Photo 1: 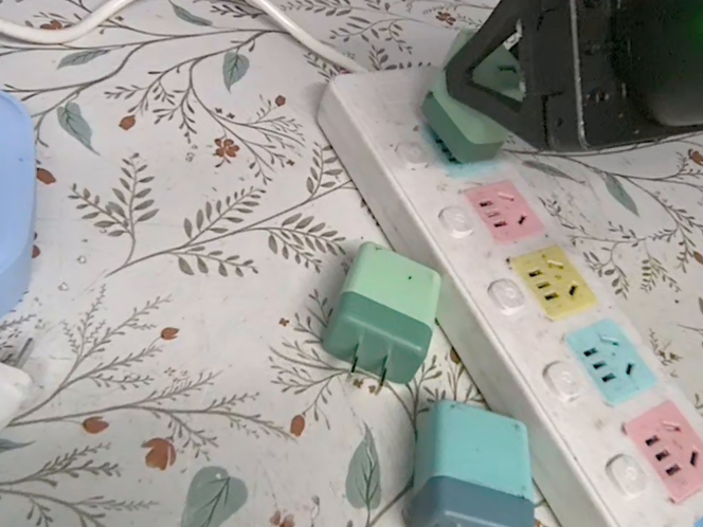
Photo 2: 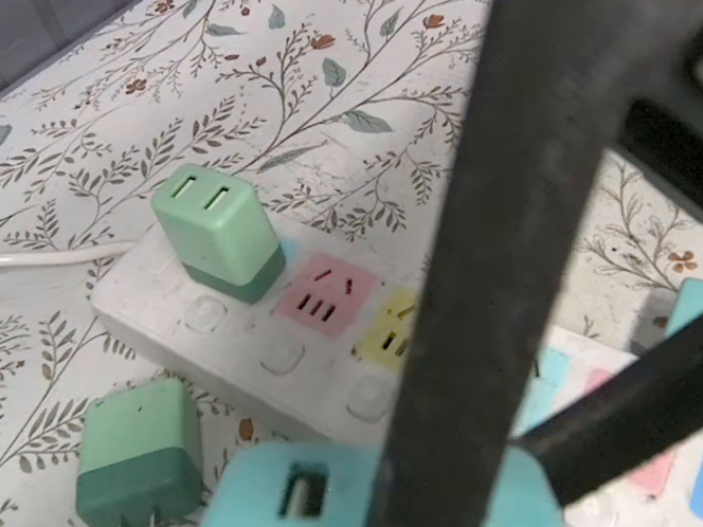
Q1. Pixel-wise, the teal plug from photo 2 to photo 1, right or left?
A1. right

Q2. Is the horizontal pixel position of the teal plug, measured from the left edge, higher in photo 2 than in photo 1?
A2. no

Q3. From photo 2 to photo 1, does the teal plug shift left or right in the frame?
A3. right

